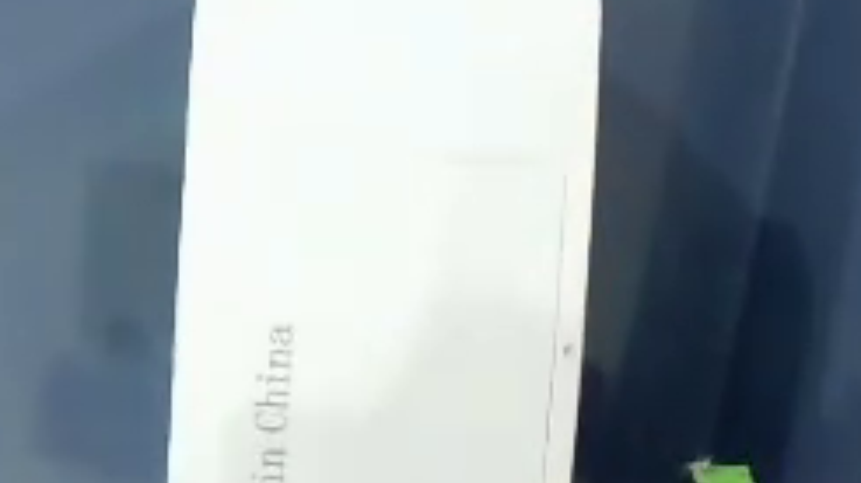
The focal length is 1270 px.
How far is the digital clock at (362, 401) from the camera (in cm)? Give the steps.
True span ~ 4.5 cm
Opposite edges: (173, 389), (575, 415)
Span in the image = sqrt((575 - 173)**2 + (415 - 389)**2) = 403 px
Depth = focal length * true span / span in the image = 1270 * 4.5 / 403 = 14.2 cm
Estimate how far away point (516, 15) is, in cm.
13.6
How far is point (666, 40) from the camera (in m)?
0.21
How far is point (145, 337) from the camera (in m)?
0.22
